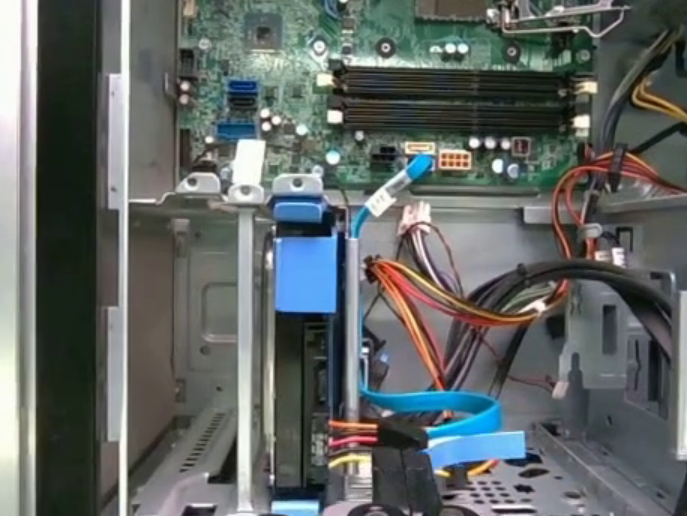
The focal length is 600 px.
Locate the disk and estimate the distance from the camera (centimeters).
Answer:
(302, 360), 21.3 centimeters

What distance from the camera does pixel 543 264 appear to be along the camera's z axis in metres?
0.304

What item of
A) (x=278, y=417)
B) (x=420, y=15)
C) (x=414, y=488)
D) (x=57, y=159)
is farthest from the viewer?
(x=420, y=15)

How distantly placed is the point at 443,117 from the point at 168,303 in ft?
0.633

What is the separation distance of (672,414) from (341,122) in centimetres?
22.3

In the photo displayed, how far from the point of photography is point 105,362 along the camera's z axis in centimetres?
19.6

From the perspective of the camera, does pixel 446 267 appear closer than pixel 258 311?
No

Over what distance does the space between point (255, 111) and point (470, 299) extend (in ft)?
0.532

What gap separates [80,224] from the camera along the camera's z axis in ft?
0.623

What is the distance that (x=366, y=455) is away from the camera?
208 mm

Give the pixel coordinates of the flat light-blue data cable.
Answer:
[483, 411]

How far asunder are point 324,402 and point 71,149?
0.120m

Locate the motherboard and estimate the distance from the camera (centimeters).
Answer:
[389,14], 34.6 centimeters

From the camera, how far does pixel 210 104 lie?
0.344m

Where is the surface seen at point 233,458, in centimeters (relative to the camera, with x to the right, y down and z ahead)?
(-5.0, 9.2, 27.4)

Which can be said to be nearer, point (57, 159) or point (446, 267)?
point (57, 159)

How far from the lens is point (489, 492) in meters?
0.282

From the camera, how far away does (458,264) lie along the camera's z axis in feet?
1.190

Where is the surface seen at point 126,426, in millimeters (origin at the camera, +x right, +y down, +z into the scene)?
(-72, 56, 199)

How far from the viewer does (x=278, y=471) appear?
214mm
